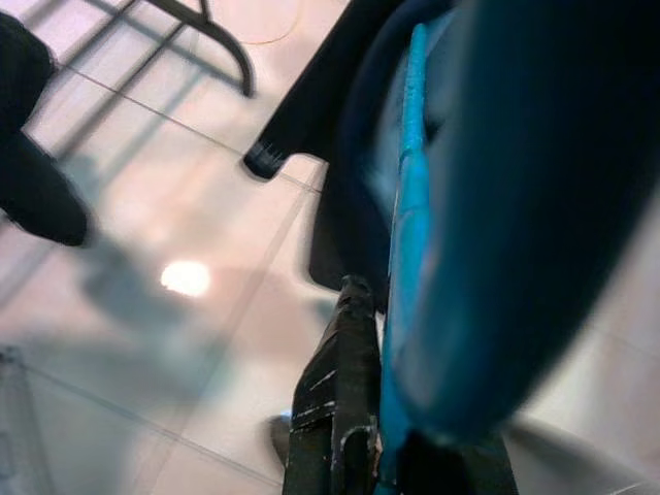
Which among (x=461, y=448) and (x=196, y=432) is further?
(x=196, y=432)

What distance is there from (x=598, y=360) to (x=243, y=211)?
2.549 ft

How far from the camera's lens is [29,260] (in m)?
0.705

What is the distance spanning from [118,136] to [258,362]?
491mm

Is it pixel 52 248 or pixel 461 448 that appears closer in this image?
pixel 461 448

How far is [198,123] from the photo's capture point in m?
0.815

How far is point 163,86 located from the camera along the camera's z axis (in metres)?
0.822

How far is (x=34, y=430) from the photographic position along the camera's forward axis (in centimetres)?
62.6

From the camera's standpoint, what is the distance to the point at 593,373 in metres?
0.840

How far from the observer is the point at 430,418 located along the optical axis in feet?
0.211

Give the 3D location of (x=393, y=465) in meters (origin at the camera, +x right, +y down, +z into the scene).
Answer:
(0.010, 0.035, 0.065)

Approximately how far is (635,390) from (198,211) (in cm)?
94.9

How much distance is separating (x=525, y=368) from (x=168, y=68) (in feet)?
3.057

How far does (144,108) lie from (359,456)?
87.5 centimetres

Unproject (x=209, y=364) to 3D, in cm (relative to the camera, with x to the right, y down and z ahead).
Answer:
(-20.5, 20.0, 70.5)

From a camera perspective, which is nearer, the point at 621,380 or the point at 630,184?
the point at 630,184

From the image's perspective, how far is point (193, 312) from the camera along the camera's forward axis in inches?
28.66

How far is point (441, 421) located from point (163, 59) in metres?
0.947

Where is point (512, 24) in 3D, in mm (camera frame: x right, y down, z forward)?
(27, -33, 61)

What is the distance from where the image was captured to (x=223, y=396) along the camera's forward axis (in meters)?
0.693

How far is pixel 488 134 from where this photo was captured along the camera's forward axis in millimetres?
65
